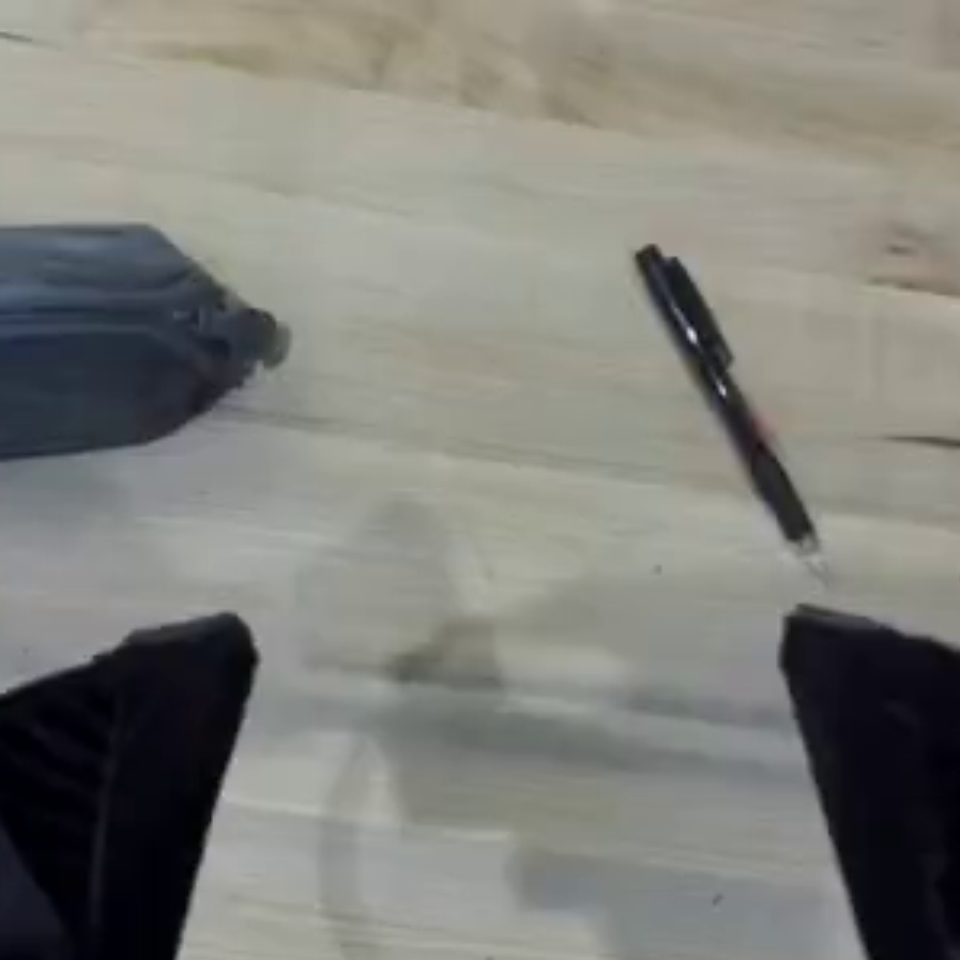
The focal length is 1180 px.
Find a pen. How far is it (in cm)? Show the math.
Position in the image: (724, 399)
Endpoints: (649, 248), (815, 553)
Size in the image = √((815 - 649)² + (553 - 248)²) = 347 px
Real size ≈ 13.4 cm
Depth = focal length · real size / size in the image = 1180 · 13.4 / 347 = 45.6 cm
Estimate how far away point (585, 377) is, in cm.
45.7
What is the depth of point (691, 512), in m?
0.46
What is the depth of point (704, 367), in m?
0.46
